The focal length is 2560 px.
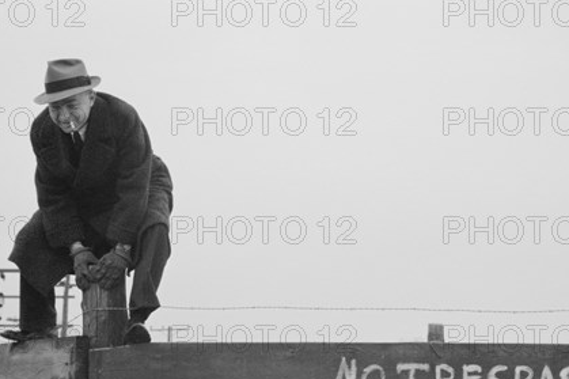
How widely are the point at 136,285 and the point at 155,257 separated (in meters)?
0.18

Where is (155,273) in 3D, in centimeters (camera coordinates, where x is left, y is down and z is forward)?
(54, 35, 1064)

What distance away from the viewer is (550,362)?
374 inches

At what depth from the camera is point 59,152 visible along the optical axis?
10.9 m

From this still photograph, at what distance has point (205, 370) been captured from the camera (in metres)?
10.3

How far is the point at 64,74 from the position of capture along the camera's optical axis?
1067 cm

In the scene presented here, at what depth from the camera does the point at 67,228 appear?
10.9m

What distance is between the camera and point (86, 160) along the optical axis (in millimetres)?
10787

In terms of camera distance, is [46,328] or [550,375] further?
[46,328]

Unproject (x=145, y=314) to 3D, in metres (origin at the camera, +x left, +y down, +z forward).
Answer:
(0.58, 0.52, 10.66)

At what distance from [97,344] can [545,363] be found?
216cm

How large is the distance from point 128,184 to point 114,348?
69 cm

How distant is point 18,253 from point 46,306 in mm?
380

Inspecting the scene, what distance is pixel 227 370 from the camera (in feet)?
33.7

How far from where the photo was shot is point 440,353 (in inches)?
382

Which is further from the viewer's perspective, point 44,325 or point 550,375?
point 44,325

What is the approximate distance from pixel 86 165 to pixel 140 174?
9.1 inches

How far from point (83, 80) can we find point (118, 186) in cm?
47

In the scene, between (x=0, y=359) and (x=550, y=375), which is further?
(x=0, y=359)

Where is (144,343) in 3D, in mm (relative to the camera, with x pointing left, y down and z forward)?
(577, 633, 10576)

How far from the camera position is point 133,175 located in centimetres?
1079
